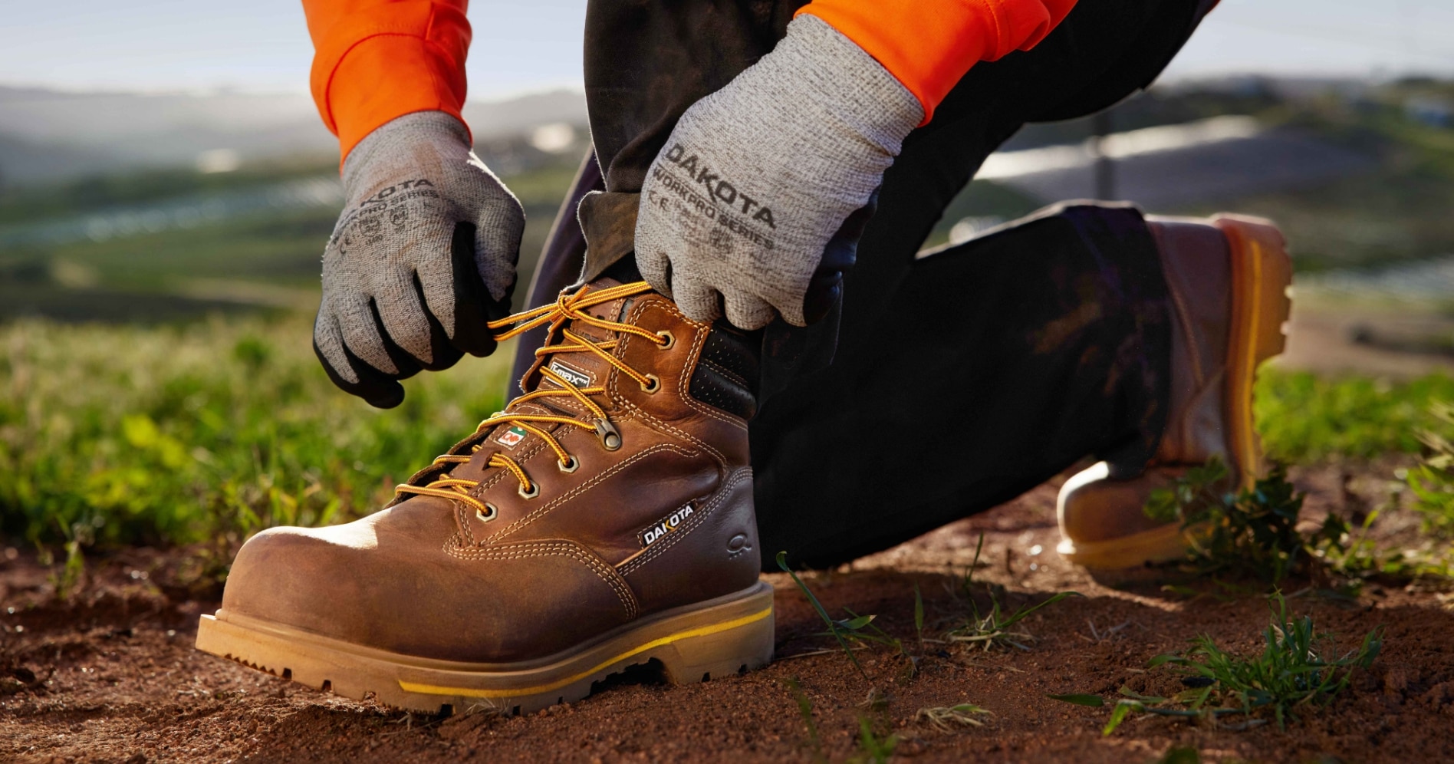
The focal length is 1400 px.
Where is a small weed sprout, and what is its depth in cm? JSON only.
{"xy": [1251, 677], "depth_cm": 65.5}
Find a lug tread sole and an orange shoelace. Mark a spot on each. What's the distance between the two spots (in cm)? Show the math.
Lug tread sole: at (506, 683), depth ≈ 71.3 cm
Orange shoelace: at (566, 389), depth ≈ 77.3 cm
Difference across the image ≈ 15.1 cm
Depth difference = 77.3 - 71.3 = 6.0 cm
Distance = sqrt(difference across the image^2 + depth difference^2) = sqrt(15.1^2 + 6.0^2) = 16.2 cm
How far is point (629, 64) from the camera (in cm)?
77.1
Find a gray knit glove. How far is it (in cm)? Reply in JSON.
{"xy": [769, 179], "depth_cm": 67.1}
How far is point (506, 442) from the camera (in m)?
0.771
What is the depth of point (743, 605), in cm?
76.3
